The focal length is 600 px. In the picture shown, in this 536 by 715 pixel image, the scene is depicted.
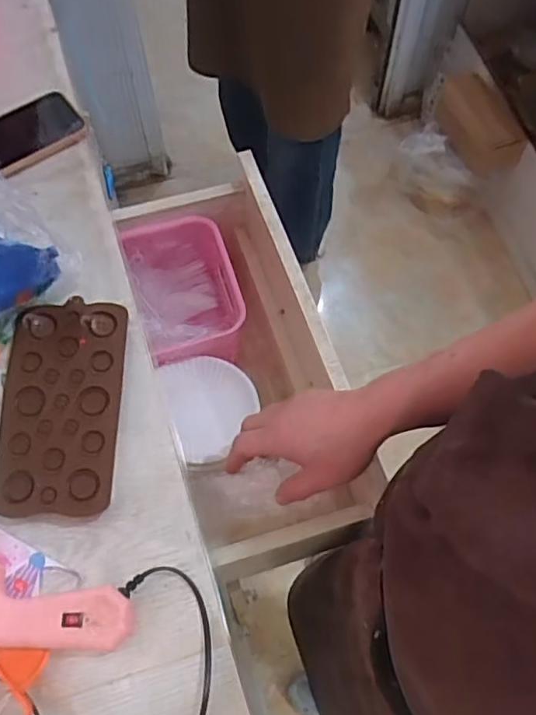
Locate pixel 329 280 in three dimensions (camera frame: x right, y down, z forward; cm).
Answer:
(16.8, -20.1, 171.7)

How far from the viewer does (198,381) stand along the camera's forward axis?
682 millimetres

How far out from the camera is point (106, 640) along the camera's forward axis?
16.97 inches

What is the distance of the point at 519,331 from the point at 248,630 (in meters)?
1.05

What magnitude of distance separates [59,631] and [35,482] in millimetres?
129

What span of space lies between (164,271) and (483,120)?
3.850 feet

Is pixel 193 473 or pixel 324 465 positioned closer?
pixel 324 465

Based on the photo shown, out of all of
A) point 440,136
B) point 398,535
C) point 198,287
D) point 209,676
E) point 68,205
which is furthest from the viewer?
point 440,136

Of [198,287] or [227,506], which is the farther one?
[198,287]

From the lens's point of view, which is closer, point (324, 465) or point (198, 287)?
point (324, 465)

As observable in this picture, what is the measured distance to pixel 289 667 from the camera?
1.25 metres

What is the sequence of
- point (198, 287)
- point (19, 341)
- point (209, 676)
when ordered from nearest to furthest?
point (209, 676)
point (19, 341)
point (198, 287)

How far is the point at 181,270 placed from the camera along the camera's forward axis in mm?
767

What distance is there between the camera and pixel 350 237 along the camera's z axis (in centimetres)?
174.4

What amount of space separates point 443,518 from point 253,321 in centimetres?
48.3

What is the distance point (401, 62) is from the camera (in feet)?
5.86

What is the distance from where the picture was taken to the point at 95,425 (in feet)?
1.74

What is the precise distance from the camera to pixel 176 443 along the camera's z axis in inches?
21.71

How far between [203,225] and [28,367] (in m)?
0.29

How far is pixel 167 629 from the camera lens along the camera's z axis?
46.0 cm

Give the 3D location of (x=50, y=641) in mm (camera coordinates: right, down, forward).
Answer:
(-165, 214, 428)

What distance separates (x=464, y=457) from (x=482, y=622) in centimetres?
8.8

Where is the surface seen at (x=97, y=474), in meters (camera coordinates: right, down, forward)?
(-0.146, 0.102, 0.505)
